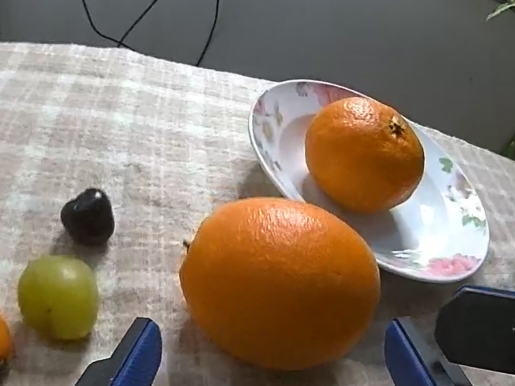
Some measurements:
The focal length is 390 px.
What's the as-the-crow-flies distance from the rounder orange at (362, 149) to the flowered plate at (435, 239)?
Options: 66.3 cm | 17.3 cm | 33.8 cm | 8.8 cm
8.8 cm
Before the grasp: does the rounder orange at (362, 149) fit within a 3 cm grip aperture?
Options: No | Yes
No
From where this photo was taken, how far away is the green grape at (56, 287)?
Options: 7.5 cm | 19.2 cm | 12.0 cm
12.0 cm
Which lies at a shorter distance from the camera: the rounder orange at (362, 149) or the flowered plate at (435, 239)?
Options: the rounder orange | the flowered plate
the rounder orange
